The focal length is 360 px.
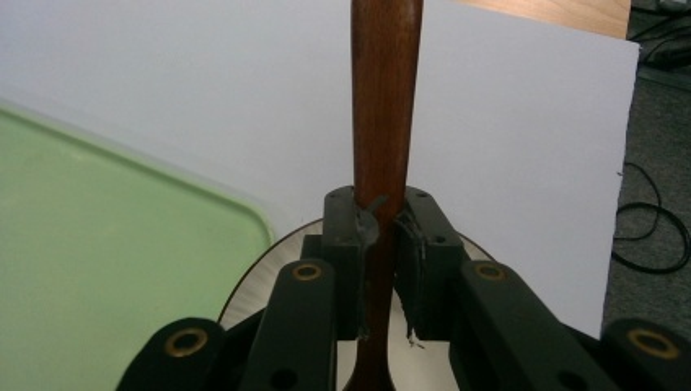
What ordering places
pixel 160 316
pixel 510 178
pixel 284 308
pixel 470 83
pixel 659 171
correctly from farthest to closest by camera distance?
pixel 659 171 → pixel 470 83 → pixel 510 178 → pixel 160 316 → pixel 284 308

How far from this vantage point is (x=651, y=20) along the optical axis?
3.815 ft

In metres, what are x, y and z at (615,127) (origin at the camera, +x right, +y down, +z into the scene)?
(0.202, -0.050, 0.262)

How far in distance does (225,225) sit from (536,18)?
32.9 cm

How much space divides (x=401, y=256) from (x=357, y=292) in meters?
0.017

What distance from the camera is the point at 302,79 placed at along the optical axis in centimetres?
29.0

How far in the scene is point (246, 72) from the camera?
29.5cm

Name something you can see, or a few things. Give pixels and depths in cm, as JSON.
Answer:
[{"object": "brown shaft", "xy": [385, 123], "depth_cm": 7.9}]

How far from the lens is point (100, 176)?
0.260 meters

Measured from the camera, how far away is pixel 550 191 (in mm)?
246

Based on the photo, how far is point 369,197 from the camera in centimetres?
9.0

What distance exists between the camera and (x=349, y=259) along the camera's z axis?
7.6cm

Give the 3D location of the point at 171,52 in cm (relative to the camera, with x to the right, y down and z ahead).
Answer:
(-15.1, -12.4, 30.7)

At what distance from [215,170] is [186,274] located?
7.7 cm

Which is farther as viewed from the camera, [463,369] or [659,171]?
[659,171]

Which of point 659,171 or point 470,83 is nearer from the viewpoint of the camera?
point 470,83

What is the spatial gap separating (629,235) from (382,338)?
3.671 ft

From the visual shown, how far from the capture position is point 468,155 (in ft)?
0.847
